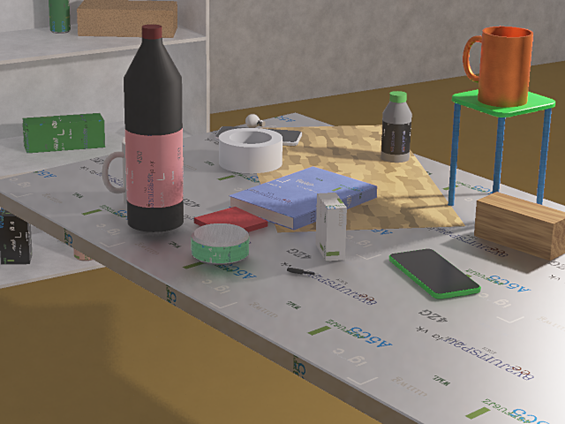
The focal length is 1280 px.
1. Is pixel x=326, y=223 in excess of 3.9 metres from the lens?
No
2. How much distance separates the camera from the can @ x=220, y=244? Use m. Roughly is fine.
1.8 metres
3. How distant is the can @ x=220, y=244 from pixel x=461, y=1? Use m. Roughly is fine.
3.5 metres
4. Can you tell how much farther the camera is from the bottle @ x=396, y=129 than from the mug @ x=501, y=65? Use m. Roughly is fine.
0.3 metres
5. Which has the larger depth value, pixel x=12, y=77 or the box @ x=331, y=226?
Pixel x=12, y=77
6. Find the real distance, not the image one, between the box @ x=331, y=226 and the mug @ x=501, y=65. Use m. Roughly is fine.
0.4 metres
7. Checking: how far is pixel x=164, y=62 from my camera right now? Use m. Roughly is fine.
1.9 metres
